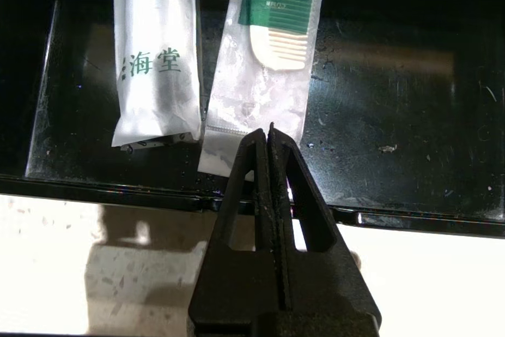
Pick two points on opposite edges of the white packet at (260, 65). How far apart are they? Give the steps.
Actual size ≈ 3.9 cm
Edges: (218, 58), (310, 73)
Size in the image = √((310 - 218)² + (73 - 58)²) = 93 px
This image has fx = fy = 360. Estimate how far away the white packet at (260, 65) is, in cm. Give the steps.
Depth = focal length × actual size / size in the image = 360 × 3.9 / 93 = 15.1 cm
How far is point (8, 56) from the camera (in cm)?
13.5
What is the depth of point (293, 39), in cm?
14.9
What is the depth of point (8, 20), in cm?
13.3
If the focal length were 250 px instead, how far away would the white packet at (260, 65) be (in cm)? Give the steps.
Depth = focal length × actual size / size in the image = 250 × 3.9 / 93 = 10.5 cm
